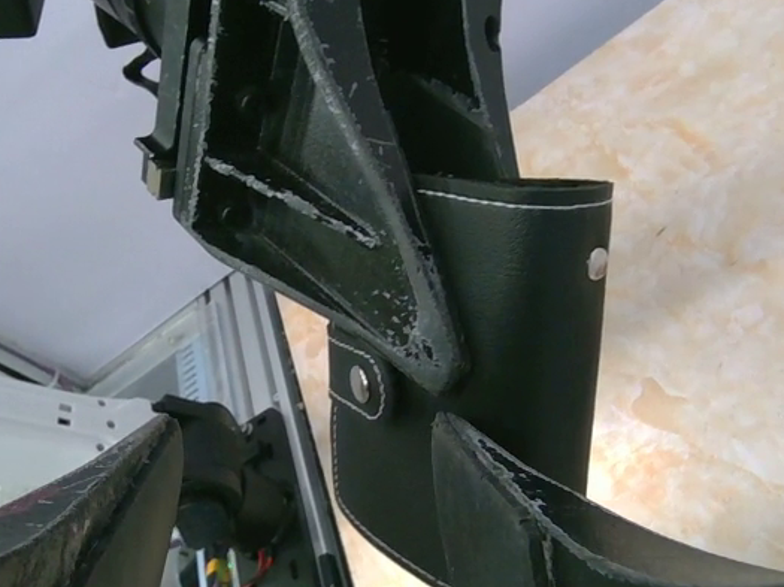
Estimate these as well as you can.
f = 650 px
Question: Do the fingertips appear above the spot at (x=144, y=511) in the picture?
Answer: Yes.

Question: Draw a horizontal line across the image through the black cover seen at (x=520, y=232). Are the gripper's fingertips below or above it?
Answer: In the image, the gripper's fingertips are below the black cover seen at (x=520, y=232).

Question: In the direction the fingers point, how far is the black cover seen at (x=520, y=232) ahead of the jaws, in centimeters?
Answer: Around 1.9 centimeters to go.

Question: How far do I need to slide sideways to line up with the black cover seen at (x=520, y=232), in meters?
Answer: Approximately 0.043 meters right.

